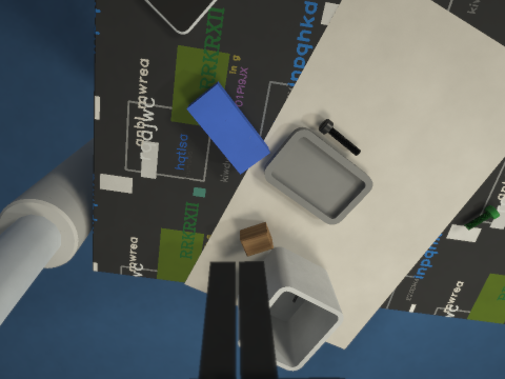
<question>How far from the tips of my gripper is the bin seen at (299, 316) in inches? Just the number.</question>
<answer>15.7</answer>
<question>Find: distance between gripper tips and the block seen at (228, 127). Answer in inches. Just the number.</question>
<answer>11.1</answer>
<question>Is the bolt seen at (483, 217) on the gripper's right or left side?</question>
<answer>right</answer>
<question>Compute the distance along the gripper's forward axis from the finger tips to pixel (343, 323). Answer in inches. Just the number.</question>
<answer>11.7</answer>
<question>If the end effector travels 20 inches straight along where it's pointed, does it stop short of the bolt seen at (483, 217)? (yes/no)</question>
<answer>No.</answer>
